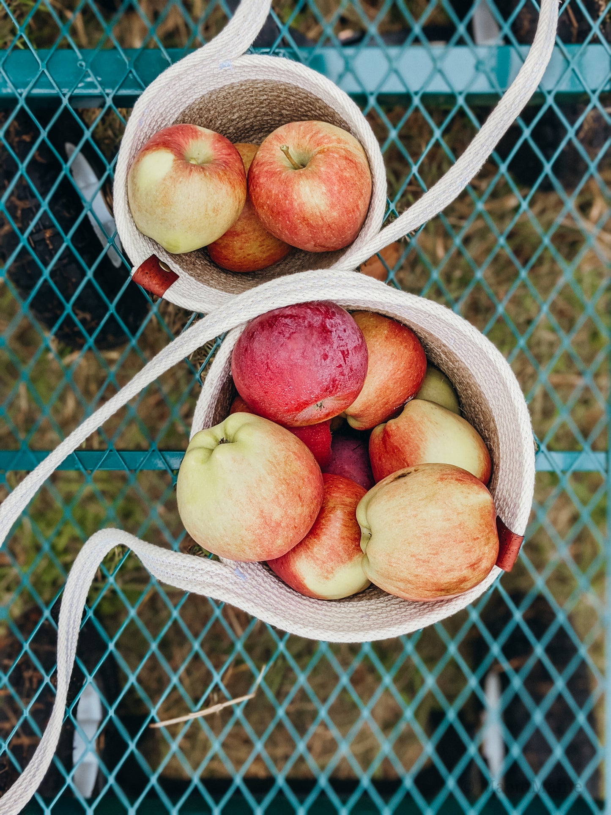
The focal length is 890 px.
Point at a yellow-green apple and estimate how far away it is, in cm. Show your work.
Pixel: (247, 488)
Edge pixels: (192, 437), (303, 537)
Apparent span = sqrt((303 - 192)^2 + (537 - 437)^2) = 149 px
Real span ≈ 8.1 cm
Distance from the camera = focal length * real span / apparent span = 890 * 8.1 / 149 = 48.4 cm
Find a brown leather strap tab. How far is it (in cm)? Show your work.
Pixel: (508, 546)
Edge pixels: (497, 516), (508, 570)
Apparent span = sqrt((508 - 497)^2 + (570 - 516)^2) = 55 px
Real span ≈ 3.1 cm
Distance from the camera = focal length * real span / apparent span = 890 * 3.1 / 55 = 50.2 cm
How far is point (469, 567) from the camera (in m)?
0.479
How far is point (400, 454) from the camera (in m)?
0.528
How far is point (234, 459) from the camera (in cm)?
47.5
